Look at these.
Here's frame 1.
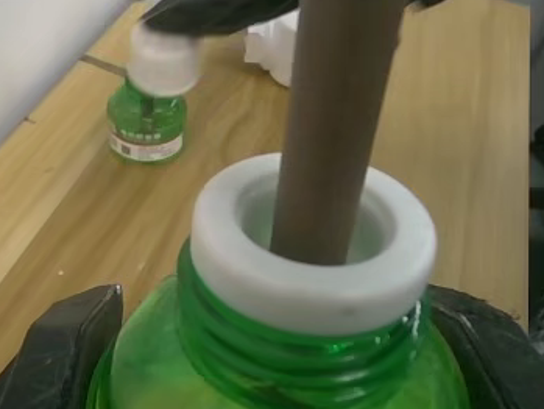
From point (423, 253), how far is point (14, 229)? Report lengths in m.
~0.267 m
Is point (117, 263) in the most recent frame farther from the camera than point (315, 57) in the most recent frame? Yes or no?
yes
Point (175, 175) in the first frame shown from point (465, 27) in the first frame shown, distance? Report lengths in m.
~0.277 m
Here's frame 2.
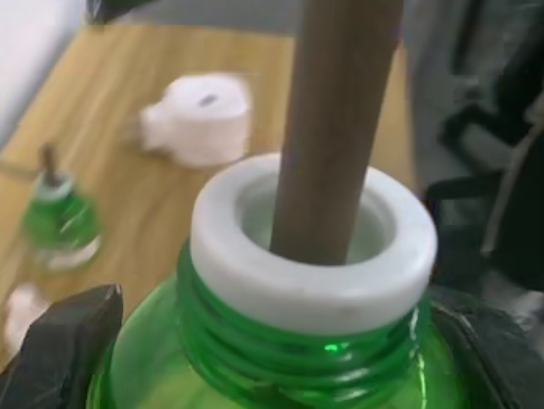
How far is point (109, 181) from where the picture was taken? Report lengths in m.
~0.399 m
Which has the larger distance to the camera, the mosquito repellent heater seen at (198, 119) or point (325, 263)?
the mosquito repellent heater seen at (198, 119)
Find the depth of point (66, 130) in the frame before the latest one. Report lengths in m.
~0.348 m
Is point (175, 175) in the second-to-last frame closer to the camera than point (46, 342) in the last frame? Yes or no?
no
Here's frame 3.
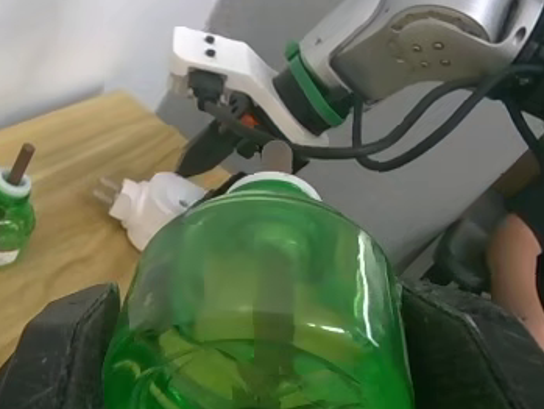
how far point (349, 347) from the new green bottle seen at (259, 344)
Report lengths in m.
~0.011 m
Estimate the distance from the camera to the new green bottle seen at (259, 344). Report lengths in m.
~0.076 m
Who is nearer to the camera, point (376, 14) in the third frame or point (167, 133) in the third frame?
point (376, 14) in the third frame
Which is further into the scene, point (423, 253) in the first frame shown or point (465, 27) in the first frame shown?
point (465, 27) in the first frame shown
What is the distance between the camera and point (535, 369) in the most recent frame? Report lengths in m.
~0.072 m
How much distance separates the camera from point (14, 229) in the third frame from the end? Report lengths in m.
~0.292 m
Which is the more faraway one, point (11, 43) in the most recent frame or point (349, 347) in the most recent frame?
point (11, 43) in the most recent frame
